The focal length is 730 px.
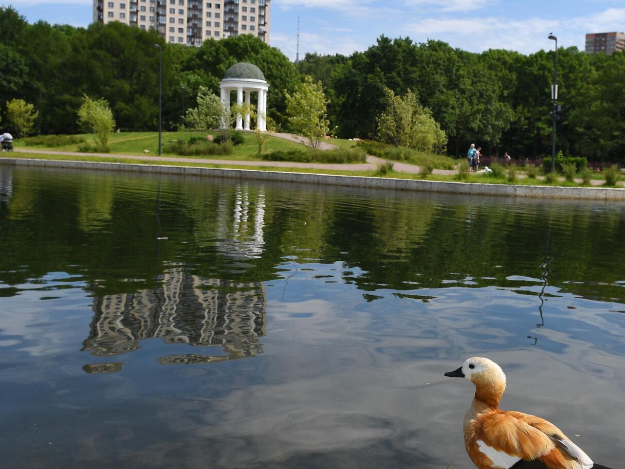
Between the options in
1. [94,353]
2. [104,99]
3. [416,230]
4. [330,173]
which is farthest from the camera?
[104,99]

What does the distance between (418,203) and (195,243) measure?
12219mm

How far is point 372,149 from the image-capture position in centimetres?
4816

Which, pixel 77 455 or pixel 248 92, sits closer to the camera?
pixel 77 455

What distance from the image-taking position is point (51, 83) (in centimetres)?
7806

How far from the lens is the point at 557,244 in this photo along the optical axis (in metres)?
14.9

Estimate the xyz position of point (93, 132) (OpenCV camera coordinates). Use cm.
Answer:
(-1909, -883, 6414)

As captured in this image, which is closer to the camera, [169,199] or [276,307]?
[276,307]

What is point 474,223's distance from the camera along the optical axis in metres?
18.1

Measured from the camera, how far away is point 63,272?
9.94 m

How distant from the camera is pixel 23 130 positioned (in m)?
71.9

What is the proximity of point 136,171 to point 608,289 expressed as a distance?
29.1 meters

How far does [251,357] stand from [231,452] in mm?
1971

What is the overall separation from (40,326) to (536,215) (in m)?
17.0

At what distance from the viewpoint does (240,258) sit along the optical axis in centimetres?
1162

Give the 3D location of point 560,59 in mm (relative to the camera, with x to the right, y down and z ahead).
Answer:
(25671, -18058, 76066)

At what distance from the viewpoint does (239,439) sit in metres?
4.67

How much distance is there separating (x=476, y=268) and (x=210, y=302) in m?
4.84

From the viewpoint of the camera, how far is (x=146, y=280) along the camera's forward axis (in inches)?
376

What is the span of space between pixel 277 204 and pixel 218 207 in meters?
2.12

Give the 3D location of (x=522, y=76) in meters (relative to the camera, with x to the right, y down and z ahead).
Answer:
(22.45, -16.80, 78.38)

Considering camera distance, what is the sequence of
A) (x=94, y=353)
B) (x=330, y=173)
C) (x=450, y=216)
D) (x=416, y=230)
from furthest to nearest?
(x=330, y=173) > (x=450, y=216) > (x=416, y=230) > (x=94, y=353)

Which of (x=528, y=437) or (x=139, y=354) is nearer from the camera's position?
(x=528, y=437)
